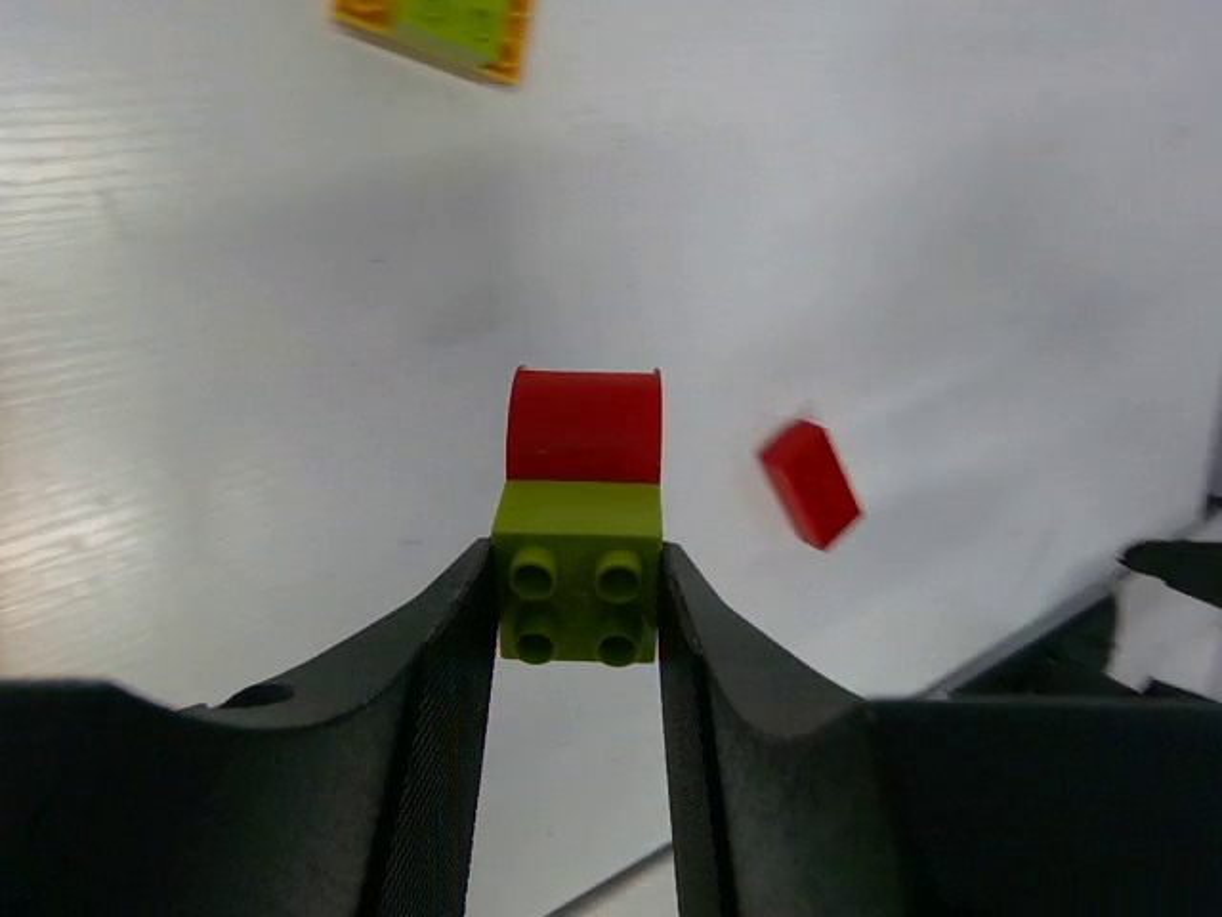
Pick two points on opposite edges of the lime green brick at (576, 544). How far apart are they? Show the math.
Physical size ~ 3.4 cm
Opposite edges: (573, 660), (579, 482)
Apparent size = sqrt((579 - 573)**2 + (660 - 482)**2) = 178 px
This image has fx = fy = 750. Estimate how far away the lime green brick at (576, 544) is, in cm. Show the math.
Depth = focal length * physical size / apparent size = 750 * 3.4 / 178 = 14.3 cm
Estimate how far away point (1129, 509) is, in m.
0.591
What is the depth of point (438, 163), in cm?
27.0
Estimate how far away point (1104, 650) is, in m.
0.614
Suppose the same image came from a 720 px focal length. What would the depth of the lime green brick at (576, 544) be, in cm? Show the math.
Depth = focal length * physical size / apparent size = 720 * 3.4 / 178 = 13.8 cm
